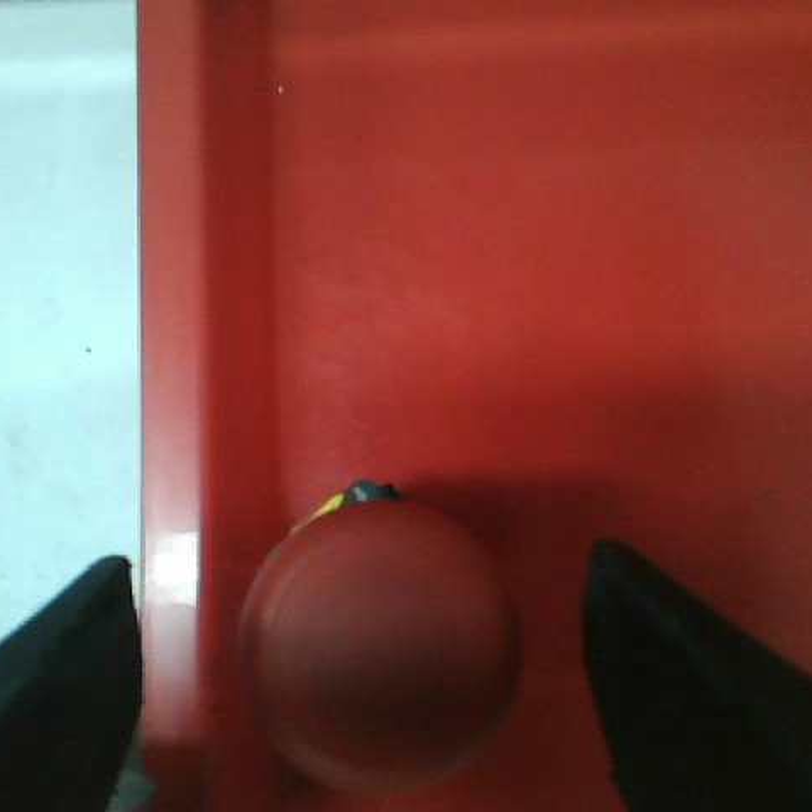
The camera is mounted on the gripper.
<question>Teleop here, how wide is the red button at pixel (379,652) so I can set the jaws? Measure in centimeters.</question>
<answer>Roughly 3.8 centimeters</answer>
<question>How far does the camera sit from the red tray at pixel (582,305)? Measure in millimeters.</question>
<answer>Roughly 189 millimeters</answer>
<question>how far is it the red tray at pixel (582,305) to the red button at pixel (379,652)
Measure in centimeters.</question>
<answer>Roughly 10.8 centimeters</answer>
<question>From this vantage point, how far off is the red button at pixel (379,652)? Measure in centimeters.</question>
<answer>Roughly 10.8 centimeters</answer>
